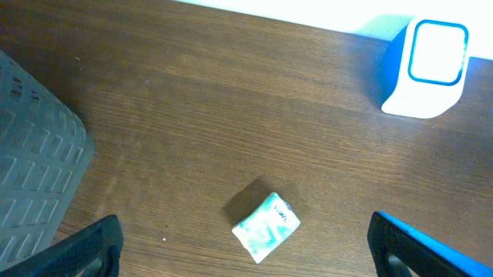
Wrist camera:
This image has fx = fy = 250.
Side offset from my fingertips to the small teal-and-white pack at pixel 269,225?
right 0.029 m

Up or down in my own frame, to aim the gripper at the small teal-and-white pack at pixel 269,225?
down

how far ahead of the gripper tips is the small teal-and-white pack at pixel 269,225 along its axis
0.166 m

